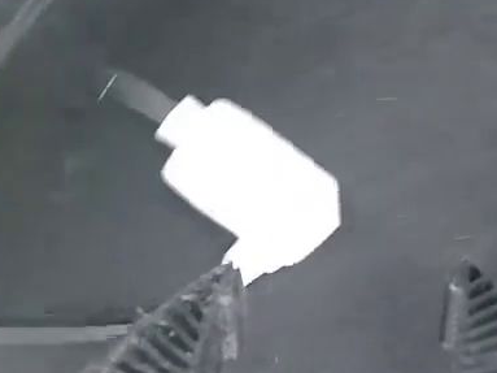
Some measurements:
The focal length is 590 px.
Input: For the white plug, is its width over 8 centimetres?
Output: no
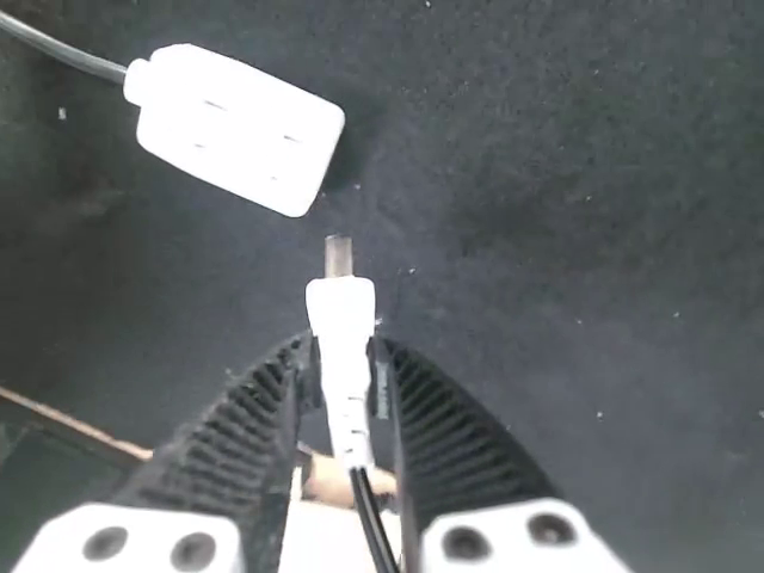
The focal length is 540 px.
Input: For the white outlet socket, is its width over 6 centimetres?
Output: no
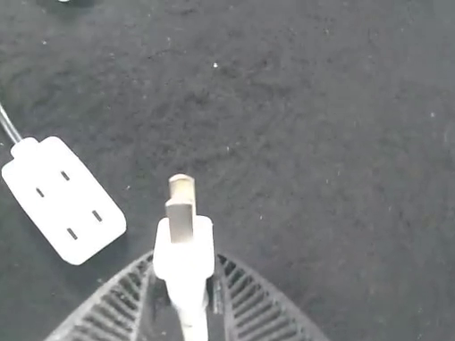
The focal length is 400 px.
Input: For the outlet socket, is its width over 5 centimetres?
Output: no
